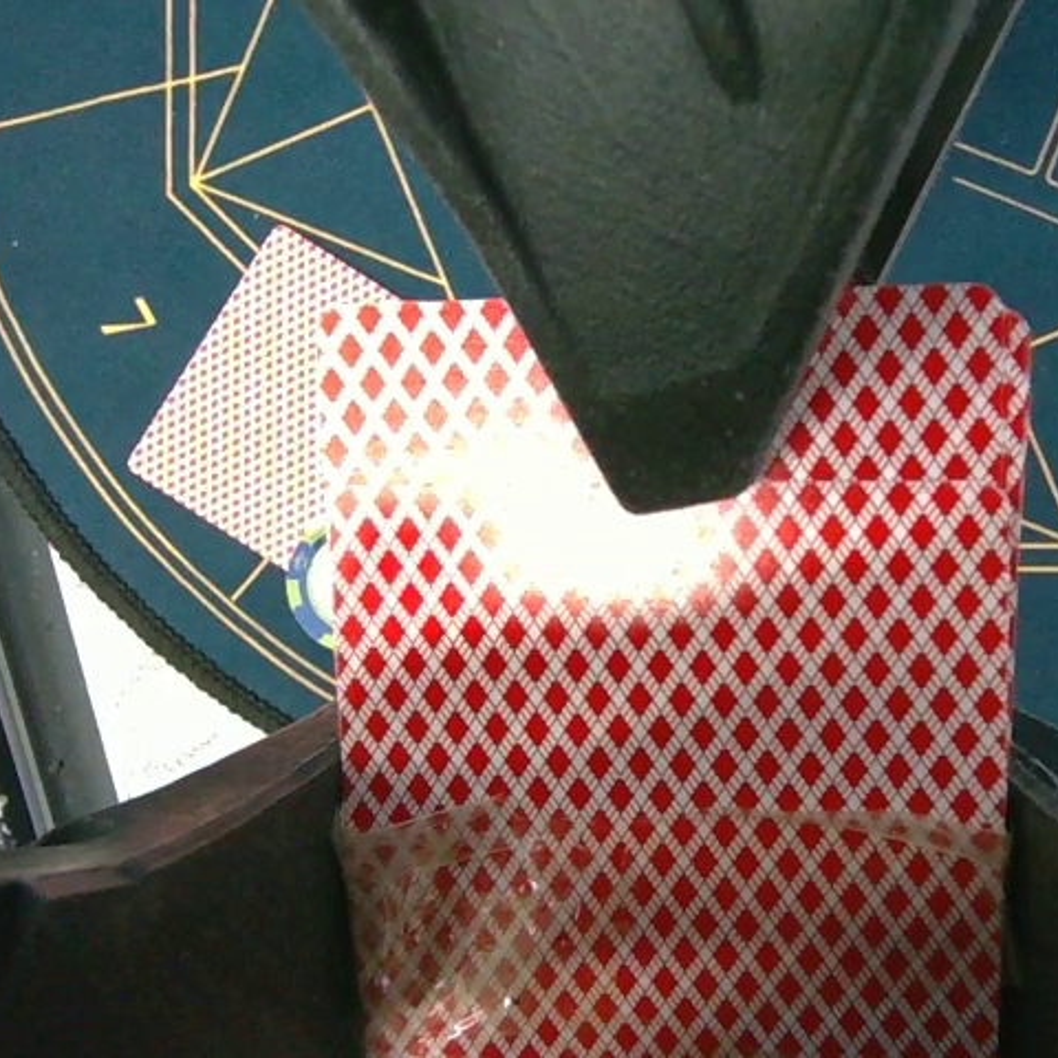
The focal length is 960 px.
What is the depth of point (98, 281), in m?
0.29
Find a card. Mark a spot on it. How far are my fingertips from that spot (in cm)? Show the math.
Where the fingertips would meet: pixel (669, 657), depth ≈ 14.9 cm
Card: pixel (228, 452), depth ≈ 28.9 cm
Forward = object depth - fingertip depth = 28.9 - 14.9 = 14.0 cm
Right of the fingertips ≈ -13.5 cm
Down from the fingertips ≈ -4.5 cm
Straight-line distance = √(forward² + right² + down²) = √(14.0² + (-13.5)² + (-4.5)²) = 20.0 cm
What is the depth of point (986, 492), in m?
0.08
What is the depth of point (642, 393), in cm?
7.5
